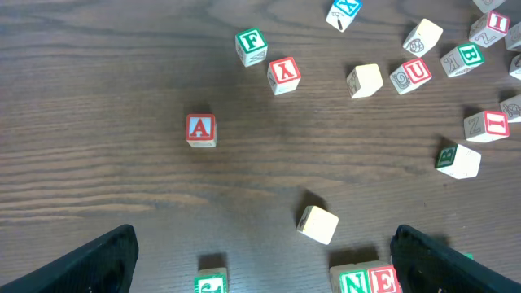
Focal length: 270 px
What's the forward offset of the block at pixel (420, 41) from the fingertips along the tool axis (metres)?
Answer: Roughly 0.301 metres ahead of the tips.
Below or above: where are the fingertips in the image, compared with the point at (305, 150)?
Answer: The fingertips appear below the point at (305, 150) in the image.
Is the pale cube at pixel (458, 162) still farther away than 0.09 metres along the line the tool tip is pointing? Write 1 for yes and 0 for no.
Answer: 1
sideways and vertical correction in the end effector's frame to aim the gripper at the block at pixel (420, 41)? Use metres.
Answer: It's 0.208 metres right and 0.044 metres up in the gripper's frame.
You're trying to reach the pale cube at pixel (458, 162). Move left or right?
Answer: The pale cube at pixel (458, 162)? right.
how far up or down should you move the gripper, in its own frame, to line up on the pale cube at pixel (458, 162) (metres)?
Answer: Go 0.077 metres down.
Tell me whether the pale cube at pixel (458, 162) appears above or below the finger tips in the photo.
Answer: The pale cube at pixel (458, 162) appears above the finger tips in the photo.
